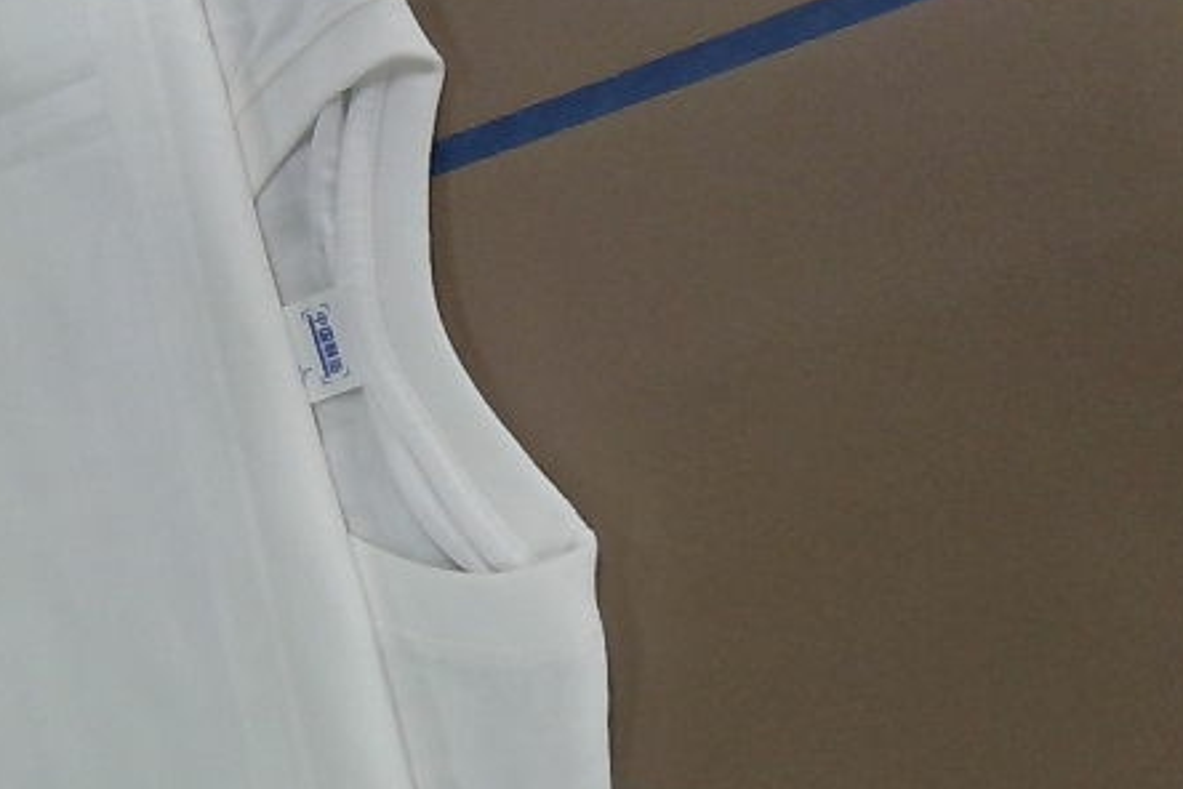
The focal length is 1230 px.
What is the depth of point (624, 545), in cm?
33.7
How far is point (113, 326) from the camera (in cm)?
37.9
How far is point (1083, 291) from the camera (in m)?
0.309
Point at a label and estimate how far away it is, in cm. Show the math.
Location: (318, 323)
Edges: (311, 298), (335, 394)
Size in the image = √((335 − 311)² + (394 − 298)²) = 99 px
Real size ≈ 2.9 cm
Depth = focal length × real size / size in the image = 1230 × 2.9 / 99 = 36.0 cm
